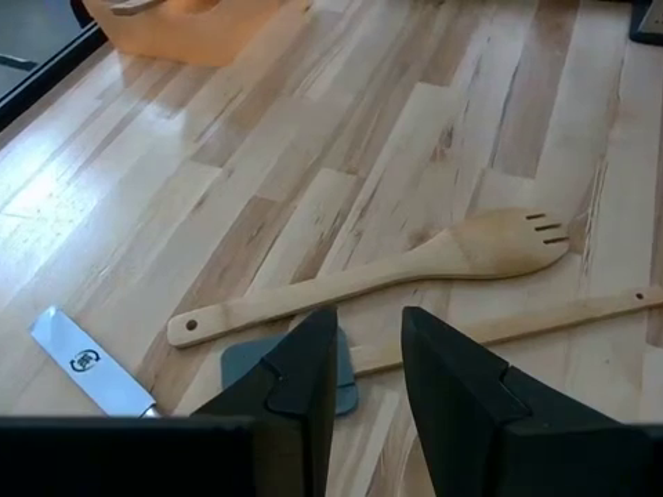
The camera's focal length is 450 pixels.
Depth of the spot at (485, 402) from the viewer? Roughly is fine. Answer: 6 centimeters
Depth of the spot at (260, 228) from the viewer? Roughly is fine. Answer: 37 centimeters
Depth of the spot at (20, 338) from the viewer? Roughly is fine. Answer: 33 centimeters
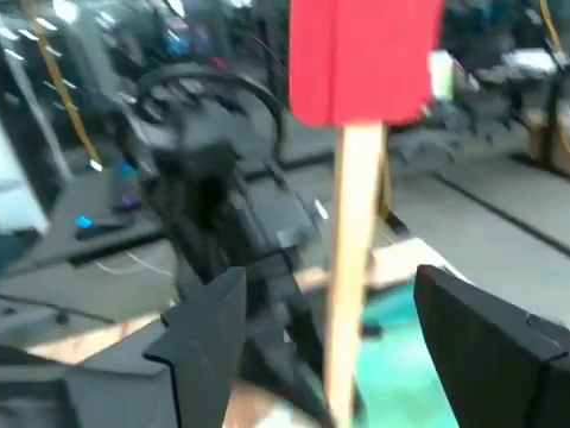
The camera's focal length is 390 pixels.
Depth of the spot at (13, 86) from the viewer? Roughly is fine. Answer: 299 centimeters
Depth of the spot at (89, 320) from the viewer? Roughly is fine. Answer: 211 centimeters
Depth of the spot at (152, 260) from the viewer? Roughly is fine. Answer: 253 centimeters
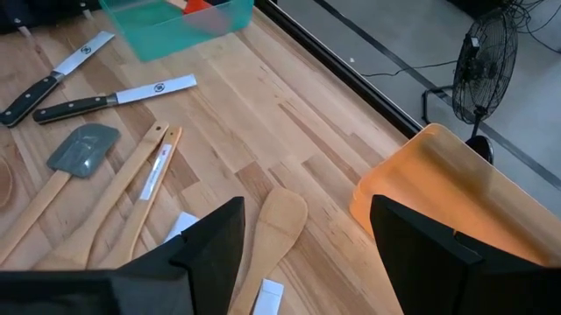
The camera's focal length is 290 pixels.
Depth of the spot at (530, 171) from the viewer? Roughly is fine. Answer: 157 centimeters
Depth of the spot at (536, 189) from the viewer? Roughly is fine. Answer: 151 centimeters
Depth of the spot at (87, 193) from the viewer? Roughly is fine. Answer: 37 centimeters
